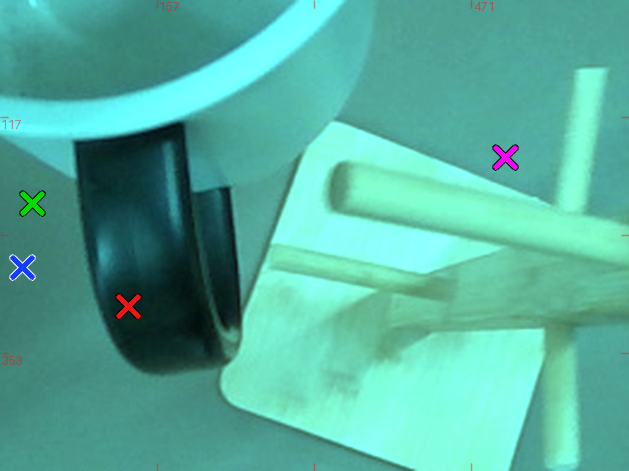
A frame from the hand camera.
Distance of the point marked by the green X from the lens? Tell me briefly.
Approximately 49.0 cm.

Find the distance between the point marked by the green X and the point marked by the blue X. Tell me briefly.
Estimated: 3.4 cm.

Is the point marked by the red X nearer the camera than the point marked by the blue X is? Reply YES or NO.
YES

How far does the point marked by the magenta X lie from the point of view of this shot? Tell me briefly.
The point marked by the magenta X sits about 52.7 cm away.

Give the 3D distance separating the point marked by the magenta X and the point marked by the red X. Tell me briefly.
Straight line: 42.1 cm.

